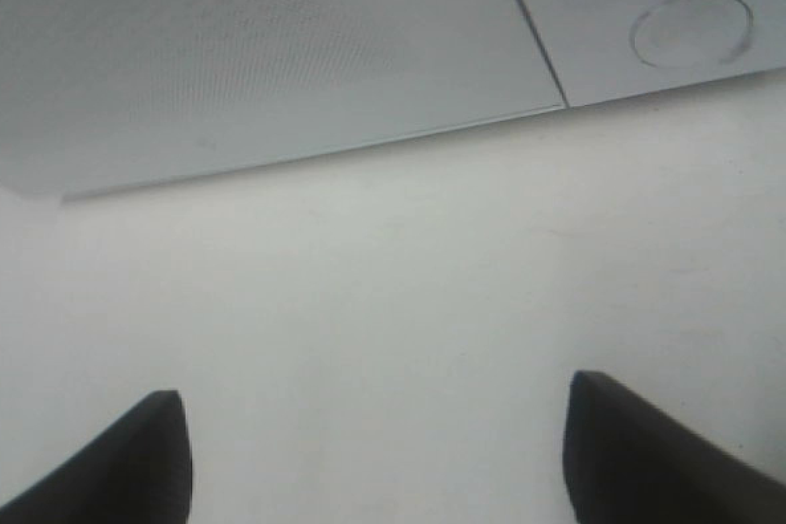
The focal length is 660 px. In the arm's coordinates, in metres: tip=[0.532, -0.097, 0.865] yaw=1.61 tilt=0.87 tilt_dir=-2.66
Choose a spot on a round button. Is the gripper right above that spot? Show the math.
Round button: at (696, 29)
Where the gripper would land: (521, 478)
Gap right in the picture ~ 0.076 m
Gap up in the picture ~ 0.132 m
Picture right, in the arm's axes = (cos(yaw), sin(yaw)) = (cos(1.61), sin(1.61)) = (-0.039, 0.999)
Picture up, in the arm's axes = (-sin(yaw), cos(yaw)) = (-0.999, -0.039)
Move = gap right * picture right + gap up * picture up = 0.076 * (-0.039, 0.999) + 0.132 * (-0.999, -0.039) = (-0.135, 0.071) m
Goal = tip + move = (0.532, -0.097) + (-0.135, 0.071) = (0.397, -0.026) m
Length of the move = sqrt((-0.135)**2 + 0.071**2) = 0.153 m
Lined up (within 0.02 m)? 0.153 >= 0.02, so no
